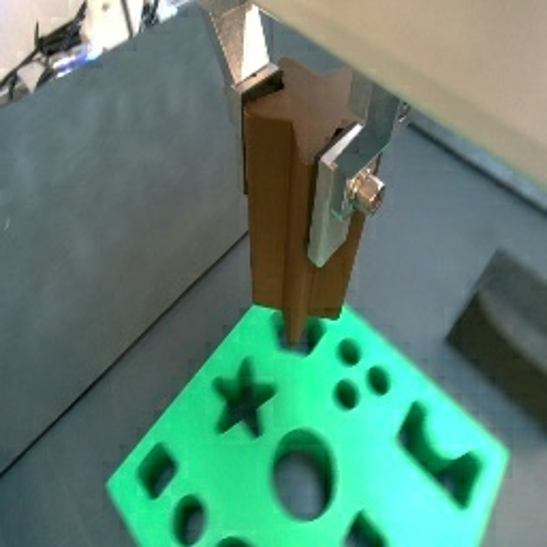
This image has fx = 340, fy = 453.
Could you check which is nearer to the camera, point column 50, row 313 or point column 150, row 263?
Point column 50, row 313 is the nearer one.
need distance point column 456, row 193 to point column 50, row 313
Best guess: 51.8 cm.
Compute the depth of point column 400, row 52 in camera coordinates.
Maybe 6.6 cm.
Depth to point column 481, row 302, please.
Approximately 31.3 cm.
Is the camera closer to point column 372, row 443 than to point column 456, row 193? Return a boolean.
true
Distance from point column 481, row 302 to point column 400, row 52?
Straight line: 30.7 cm.
